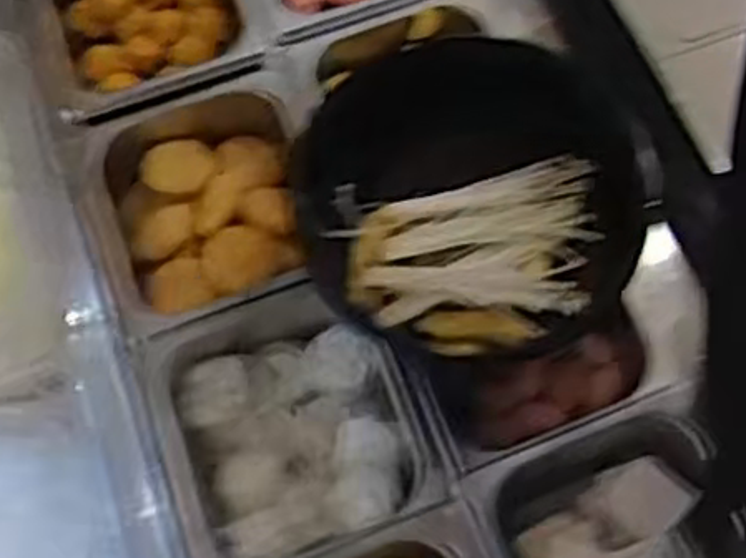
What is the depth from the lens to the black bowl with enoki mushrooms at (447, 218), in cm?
71.1
